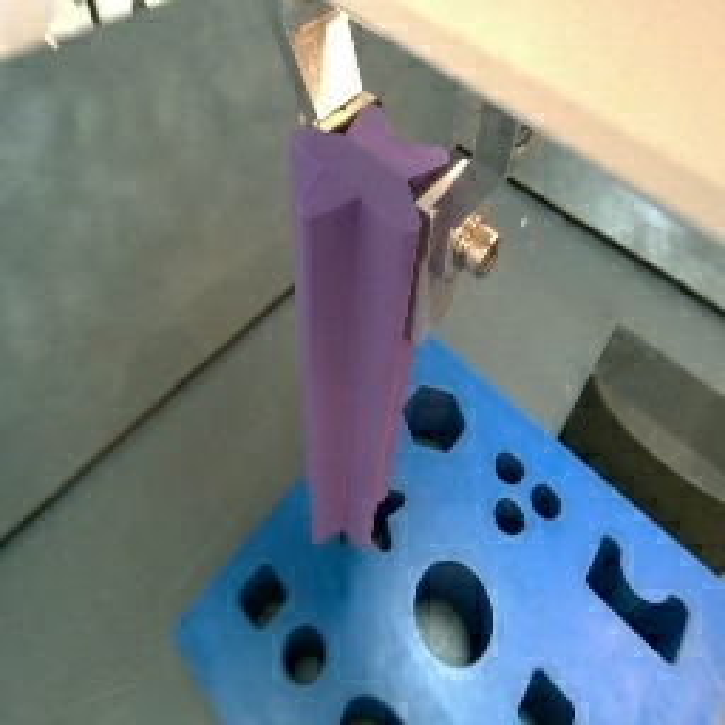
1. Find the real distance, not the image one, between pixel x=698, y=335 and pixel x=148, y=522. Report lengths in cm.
50.1
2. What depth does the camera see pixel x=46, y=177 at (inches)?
12.3
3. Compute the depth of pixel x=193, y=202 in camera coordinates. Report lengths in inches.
14.6
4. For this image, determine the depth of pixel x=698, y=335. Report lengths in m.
0.423
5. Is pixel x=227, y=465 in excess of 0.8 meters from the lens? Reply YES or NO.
NO.
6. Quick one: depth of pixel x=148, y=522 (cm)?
31.2
